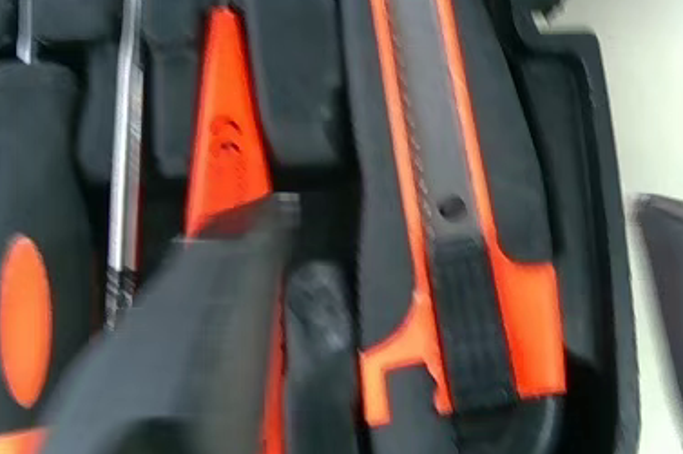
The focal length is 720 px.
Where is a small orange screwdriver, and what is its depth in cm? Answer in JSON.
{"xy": [230, 151], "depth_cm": 14.8}
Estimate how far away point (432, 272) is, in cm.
13.9
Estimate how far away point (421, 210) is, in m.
0.143
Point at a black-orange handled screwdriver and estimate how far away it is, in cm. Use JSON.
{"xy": [8, 288], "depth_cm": 13.3}
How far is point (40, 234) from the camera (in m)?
0.138
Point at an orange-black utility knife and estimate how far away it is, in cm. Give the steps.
Position in the image: (442, 199)
Opposite edges: (363, 174), (538, 164)
Size in pixels = √((538 - 363)² + (174 - 164)²) = 175 px
True size ≈ 3.6 cm
Distance = focal length × true size / size in pixels = 720 × 3.6 / 175 = 14.8 cm
